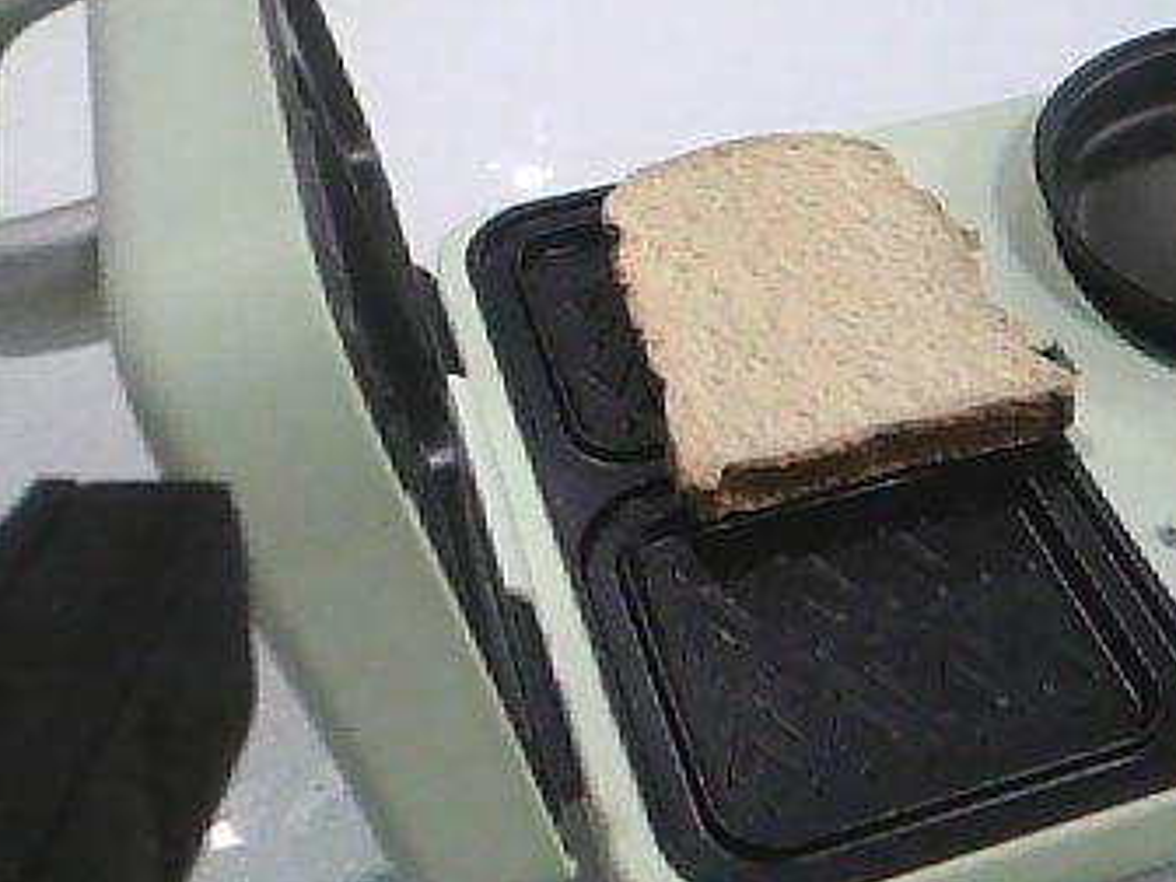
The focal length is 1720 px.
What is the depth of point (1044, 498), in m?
0.442
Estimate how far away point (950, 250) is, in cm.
49.3
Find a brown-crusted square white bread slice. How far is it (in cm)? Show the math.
Position in the image: (820, 330)
Endpoints: (645, 348), (978, 267)
Apparent size = sqrt((978 - 645)**2 + (348 - 267)**2) = 343 px
Actual size ~ 9.7 cm
Depth = focal length * actual size / apparent size = 1720 * 9.7 / 343 = 48.6 cm
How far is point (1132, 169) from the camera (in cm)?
55.2
